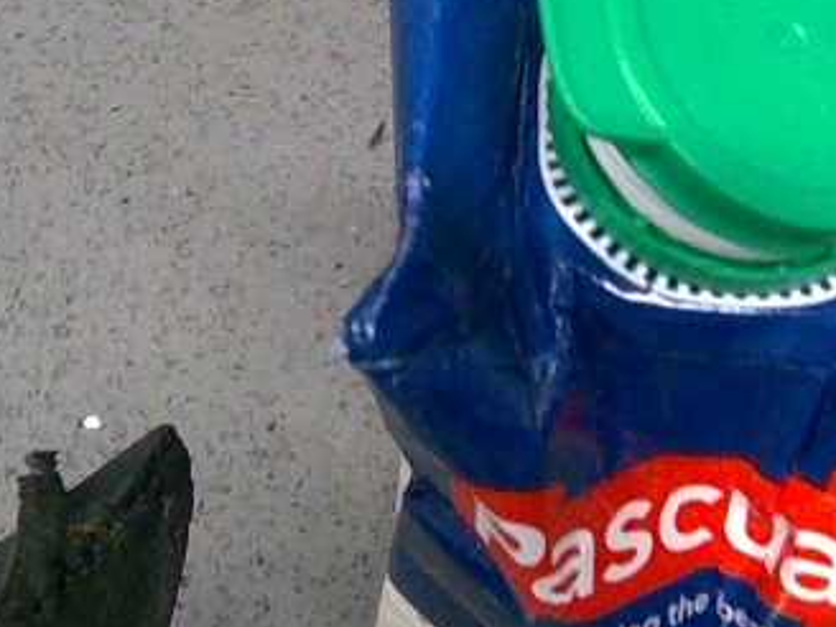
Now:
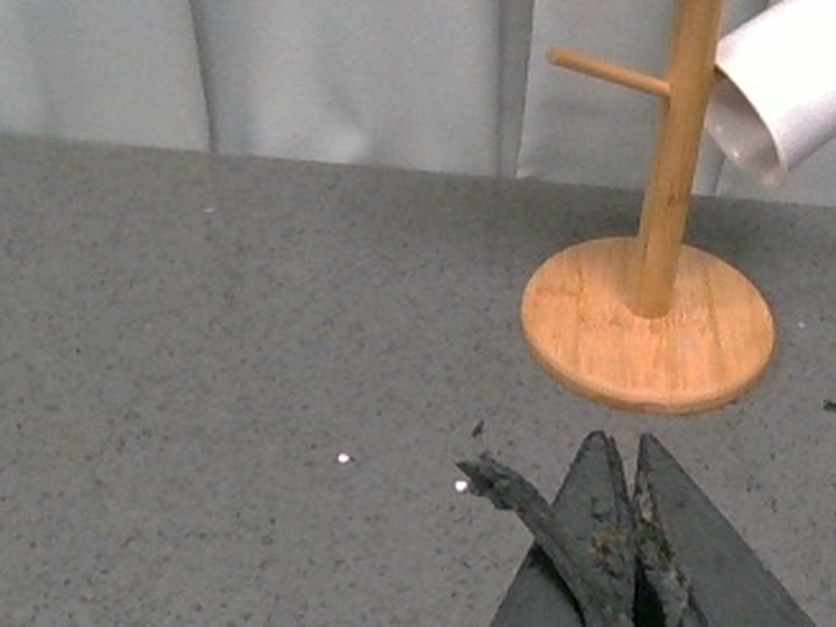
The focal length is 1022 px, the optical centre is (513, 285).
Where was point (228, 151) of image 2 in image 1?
out of view
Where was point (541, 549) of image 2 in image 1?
on the gripper
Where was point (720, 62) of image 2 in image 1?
out of view
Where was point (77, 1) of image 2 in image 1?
out of view
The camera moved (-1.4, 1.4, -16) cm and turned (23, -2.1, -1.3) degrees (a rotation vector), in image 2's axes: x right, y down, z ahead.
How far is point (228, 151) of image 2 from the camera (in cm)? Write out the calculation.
Match in image 1: out of view, so can't triangulate
Depth: about 65.6 cm
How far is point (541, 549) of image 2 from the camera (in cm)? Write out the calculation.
Match in image 1: it moves with the camera, so can't triangulate
Depth: about 7.9 cm
